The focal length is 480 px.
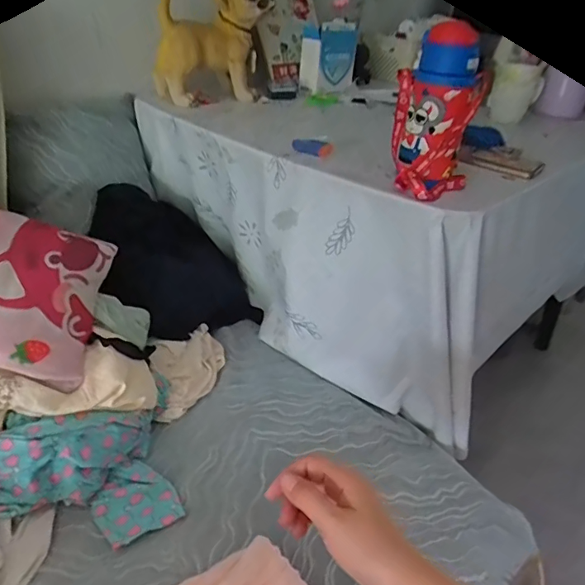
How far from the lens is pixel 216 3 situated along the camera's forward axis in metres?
0.902

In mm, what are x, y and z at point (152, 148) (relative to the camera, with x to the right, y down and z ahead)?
(-282, -290, 976)

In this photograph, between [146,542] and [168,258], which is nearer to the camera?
[146,542]

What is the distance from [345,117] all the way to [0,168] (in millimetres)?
642

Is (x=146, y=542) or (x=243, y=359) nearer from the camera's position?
(x=146, y=542)

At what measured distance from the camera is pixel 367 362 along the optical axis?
768 millimetres

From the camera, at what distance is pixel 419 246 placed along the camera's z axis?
60.8 cm

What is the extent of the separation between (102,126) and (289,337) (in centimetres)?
52.6

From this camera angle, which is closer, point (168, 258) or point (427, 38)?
point (427, 38)

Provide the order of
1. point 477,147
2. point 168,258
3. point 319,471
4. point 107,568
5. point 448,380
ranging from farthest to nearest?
point 168,258
point 477,147
point 448,380
point 107,568
point 319,471

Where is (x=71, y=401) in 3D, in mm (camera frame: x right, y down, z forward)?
(-265, 131, 580)

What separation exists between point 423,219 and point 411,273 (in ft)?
0.282

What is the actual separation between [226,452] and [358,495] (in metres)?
0.332

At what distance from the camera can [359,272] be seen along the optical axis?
2.270ft

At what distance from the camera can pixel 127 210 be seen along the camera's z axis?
2.865 ft

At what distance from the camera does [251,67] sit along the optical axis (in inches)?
39.77

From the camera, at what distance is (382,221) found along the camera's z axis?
2.052 ft

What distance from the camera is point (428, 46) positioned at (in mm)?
563

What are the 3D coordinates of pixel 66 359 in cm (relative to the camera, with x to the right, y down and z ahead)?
(-27.8, 8.2, 59.7)

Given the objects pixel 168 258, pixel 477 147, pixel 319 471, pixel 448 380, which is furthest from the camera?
pixel 168 258

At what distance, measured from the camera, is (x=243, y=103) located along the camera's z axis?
100.3cm

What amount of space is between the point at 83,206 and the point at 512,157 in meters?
0.737

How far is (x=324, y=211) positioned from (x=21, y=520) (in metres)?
0.535
